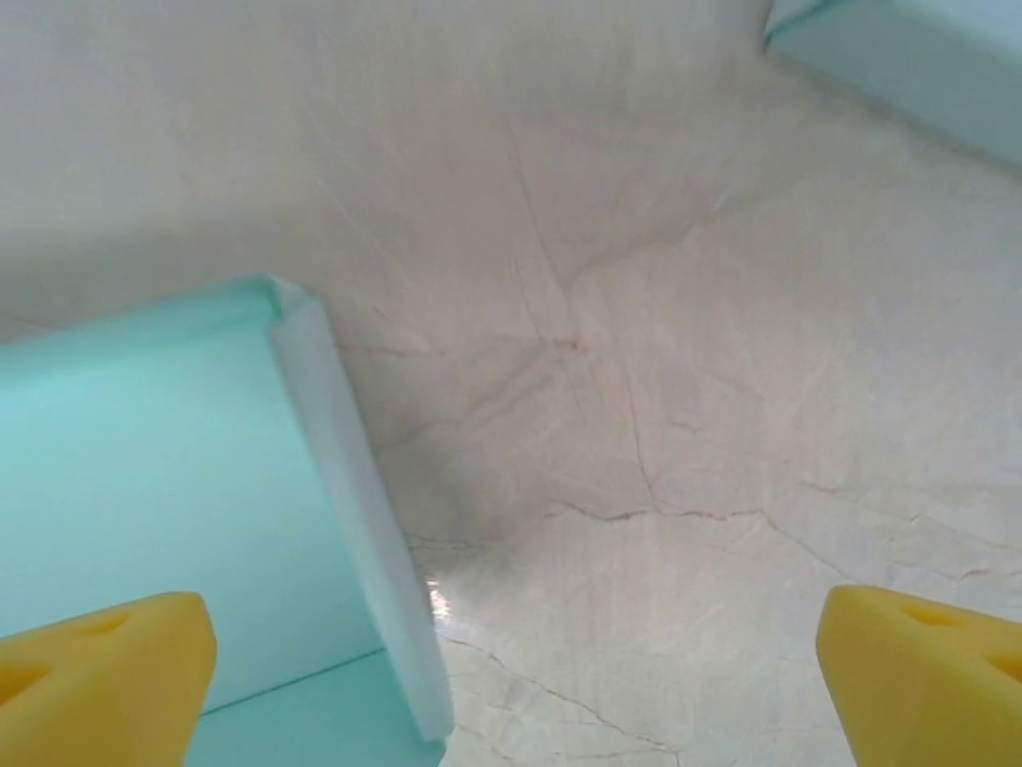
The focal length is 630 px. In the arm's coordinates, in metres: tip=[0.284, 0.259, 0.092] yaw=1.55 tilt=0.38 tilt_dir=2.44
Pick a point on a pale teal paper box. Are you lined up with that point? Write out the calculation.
Pale teal paper box: pixel (186, 448)
Where the gripper would land: (439, 468)
Offset right in the image: about -0.062 m
Offset up in the image: about 0.010 m
Image right, in the arm's axes = (cos(yaw), sin(yaw)) = (cos(1.55), sin(1.55)) = (0.021, 1.000)
Image up, in the arm's axes = (-sin(yaw), cos(yaw)) = (-1.000, 0.021)
Move = offset right * image right + offset up * image up = -0.062 * (0.021, 1.000) + 0.010 * (-1.000, 0.021) = (-0.011, -0.062) m
Goal = tip + move = (0.284, 0.259) + (-0.011, -0.062) = (0.273, 0.197) m
Length of the move = sqrt((-0.011)^2 + (-0.062)^2) = 0.063 m
Lined up (within 0.02 m)? 0.063 >= 0.02, so no
